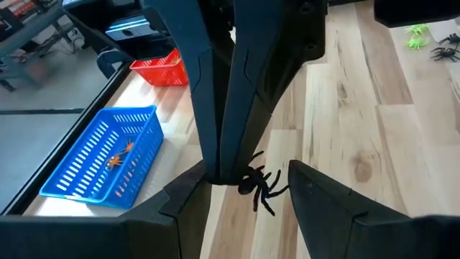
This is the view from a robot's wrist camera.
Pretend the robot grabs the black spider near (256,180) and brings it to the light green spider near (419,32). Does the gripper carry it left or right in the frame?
Right
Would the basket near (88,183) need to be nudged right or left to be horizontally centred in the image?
Right
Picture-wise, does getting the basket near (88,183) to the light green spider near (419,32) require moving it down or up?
Up
